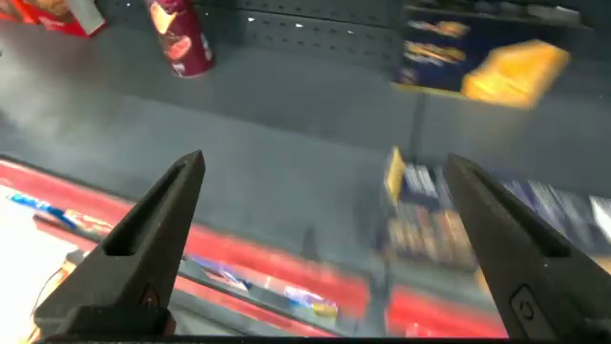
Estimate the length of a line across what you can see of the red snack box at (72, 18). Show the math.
Physical span ≈ 11.2 cm
Endpoints: (37, 18), (102, 18)
Span in the image = 102 - 37 = 65 px
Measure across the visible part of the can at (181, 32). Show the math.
Physical span ≈ 5.6 cm
Endpoints: (161, 42), (199, 25)
Span in the image = √((199 - 161)² + (42 - 25)²) = 42 px
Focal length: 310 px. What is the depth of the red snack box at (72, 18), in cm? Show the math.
Depth = focal length · physical span / span in the image = 310 · 11.2 / 65 = 53.4 cm
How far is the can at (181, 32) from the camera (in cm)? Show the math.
Depth = focal length · physical span / span in the image = 310 · 5.6 / 42 = 41.3 cm
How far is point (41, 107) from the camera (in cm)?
42.9
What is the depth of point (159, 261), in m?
0.084
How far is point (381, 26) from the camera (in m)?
0.407
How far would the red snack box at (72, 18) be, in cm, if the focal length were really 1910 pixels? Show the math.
Depth = focal length · physical span / span in the image = 1910 · 11.2 / 65 = 329.1 cm
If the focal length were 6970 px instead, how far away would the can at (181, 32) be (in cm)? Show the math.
Depth = focal length · physical span / span in the image = 6970 · 5.6 / 42 = 929.3 cm
